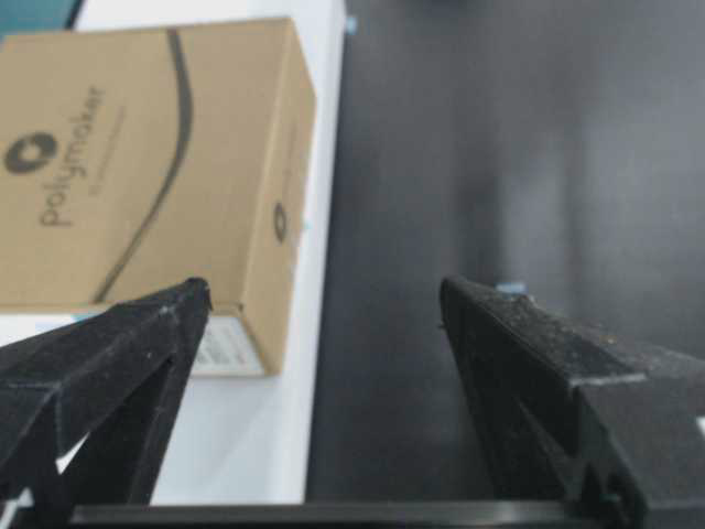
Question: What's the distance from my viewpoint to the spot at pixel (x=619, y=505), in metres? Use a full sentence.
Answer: The spot at pixel (x=619, y=505) has a depth from the camera of 0.086 metres.

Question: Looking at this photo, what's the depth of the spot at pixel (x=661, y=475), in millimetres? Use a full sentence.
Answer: The range from the camera to the spot at pixel (x=661, y=475) is 88 millimetres.

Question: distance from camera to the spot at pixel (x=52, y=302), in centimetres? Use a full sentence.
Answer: The distance from the camera to the spot at pixel (x=52, y=302) is 34.5 centimetres.

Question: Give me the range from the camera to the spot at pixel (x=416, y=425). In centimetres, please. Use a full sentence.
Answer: Looking through the camera, the spot at pixel (x=416, y=425) is about 42.8 centimetres away.

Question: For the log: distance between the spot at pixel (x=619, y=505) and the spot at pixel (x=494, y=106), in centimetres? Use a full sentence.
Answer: The spot at pixel (x=619, y=505) and the spot at pixel (x=494, y=106) sit about 51.2 centimetres from each other.

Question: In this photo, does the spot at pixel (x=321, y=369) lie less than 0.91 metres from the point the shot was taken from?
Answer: Yep

